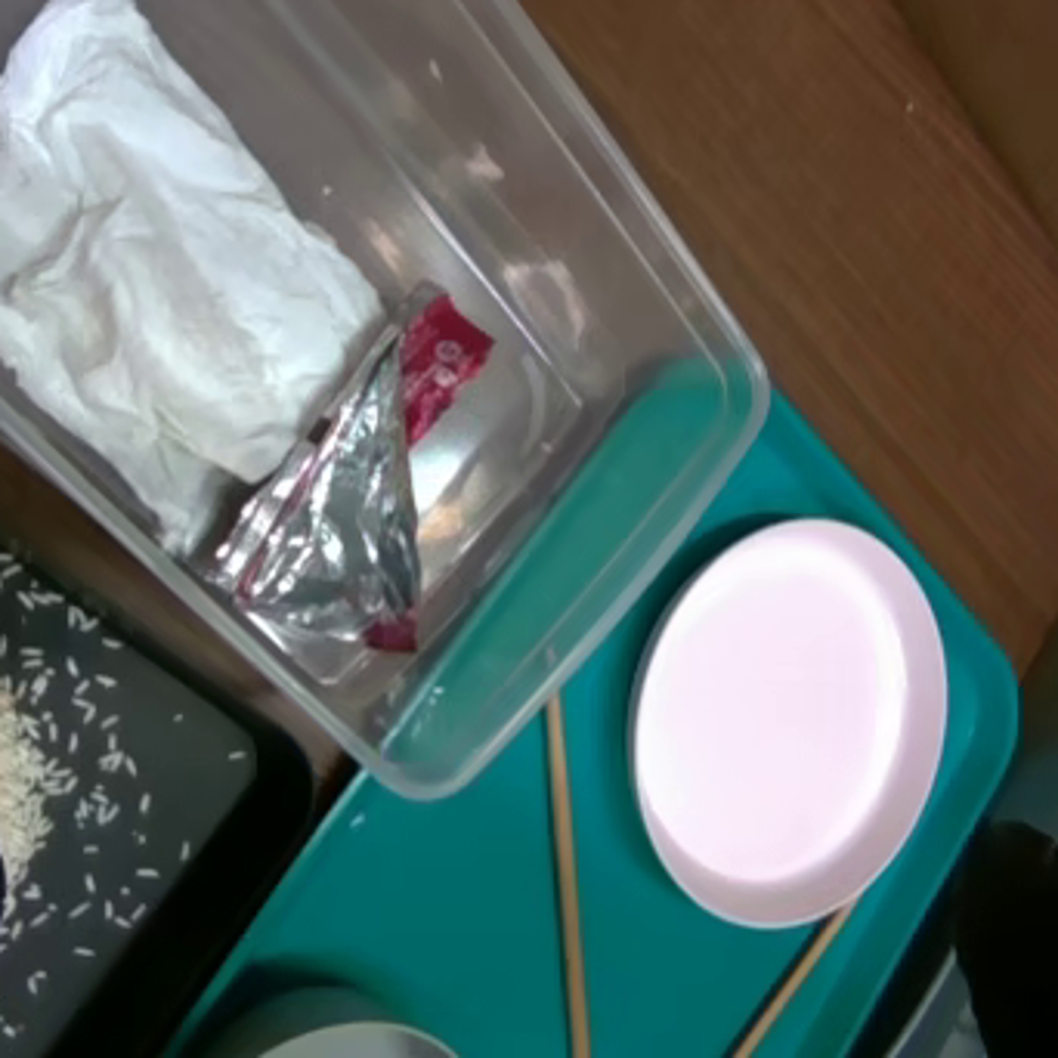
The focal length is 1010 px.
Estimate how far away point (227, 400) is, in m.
0.325
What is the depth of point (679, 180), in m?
0.446
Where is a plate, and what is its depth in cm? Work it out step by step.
Position in the image: (793, 682)
Endpoints: (788, 524), (788, 923)
Span in pixels = 923 − 524 = 399 px
Physical span ≈ 18.7 cm
Distance = focal length × physical span ÷ span in pixels = 1010 × 18.7 ÷ 399 = 47.3 cm
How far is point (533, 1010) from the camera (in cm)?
42.2
